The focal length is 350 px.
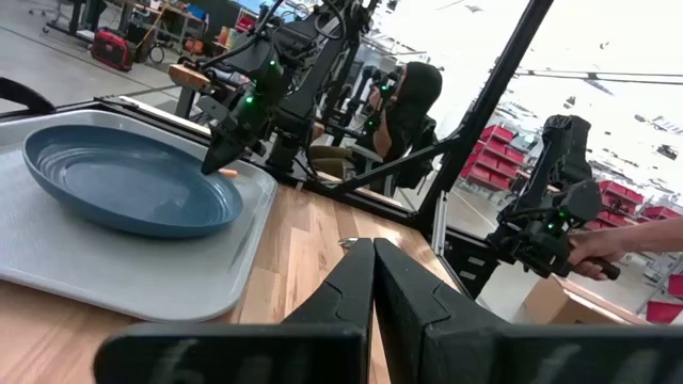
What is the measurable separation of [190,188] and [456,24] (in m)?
4.89

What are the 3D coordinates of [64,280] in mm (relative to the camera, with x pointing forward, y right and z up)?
(294, -241, -74)

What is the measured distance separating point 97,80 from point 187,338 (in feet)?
14.51

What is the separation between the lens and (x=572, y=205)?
2.308 ft

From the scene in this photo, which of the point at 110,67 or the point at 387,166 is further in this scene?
the point at 110,67

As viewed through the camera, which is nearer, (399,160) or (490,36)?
(399,160)

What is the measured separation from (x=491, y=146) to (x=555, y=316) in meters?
2.89

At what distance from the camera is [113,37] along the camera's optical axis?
408.3 centimetres

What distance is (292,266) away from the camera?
465 mm

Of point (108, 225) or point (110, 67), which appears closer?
point (108, 225)

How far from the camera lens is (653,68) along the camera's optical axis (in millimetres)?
3663

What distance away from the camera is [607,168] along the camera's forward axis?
14.186 feet

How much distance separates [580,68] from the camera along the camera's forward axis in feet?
13.28

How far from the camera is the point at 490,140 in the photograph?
480.7 centimetres

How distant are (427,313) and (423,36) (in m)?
5.23

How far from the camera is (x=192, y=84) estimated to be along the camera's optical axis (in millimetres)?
1578

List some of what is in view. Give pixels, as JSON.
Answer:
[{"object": "person sits", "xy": [411, 96]}]

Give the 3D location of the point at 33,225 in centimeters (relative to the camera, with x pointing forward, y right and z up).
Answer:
(33.5, -30.4, -3.0)
